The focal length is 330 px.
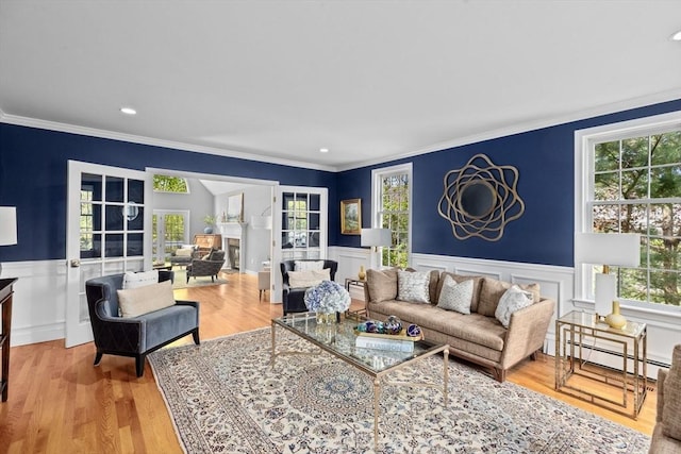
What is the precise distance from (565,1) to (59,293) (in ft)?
17.6

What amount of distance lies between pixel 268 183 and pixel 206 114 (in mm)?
2216

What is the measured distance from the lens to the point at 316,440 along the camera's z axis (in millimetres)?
2045

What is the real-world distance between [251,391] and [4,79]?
3.22 metres

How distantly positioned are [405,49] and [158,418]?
10.0ft

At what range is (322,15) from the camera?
182cm

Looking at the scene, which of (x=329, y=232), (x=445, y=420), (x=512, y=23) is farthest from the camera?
(x=329, y=232)

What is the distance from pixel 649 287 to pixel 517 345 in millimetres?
1403

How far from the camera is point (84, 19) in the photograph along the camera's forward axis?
187cm

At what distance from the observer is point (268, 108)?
130 inches

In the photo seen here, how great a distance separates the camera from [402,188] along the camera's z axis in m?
5.39

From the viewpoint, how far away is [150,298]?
337 centimetres

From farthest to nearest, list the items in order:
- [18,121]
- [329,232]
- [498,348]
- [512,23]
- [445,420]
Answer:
1. [329,232]
2. [18,121]
3. [498,348]
4. [445,420]
5. [512,23]

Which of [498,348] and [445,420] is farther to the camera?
[498,348]

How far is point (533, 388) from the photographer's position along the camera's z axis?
2.76 meters

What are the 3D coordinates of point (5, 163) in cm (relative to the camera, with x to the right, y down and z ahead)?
(-364, -69, 356)

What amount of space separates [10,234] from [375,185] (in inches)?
180

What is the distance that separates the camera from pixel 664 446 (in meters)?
1.29

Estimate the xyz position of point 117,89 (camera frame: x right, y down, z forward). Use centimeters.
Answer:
(-193, -119, 284)

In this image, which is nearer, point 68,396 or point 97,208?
point 68,396

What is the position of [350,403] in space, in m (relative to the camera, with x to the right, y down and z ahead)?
(0.08, 1.33, 2.46)

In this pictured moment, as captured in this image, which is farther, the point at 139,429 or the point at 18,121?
the point at 18,121

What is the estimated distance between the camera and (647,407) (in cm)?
249
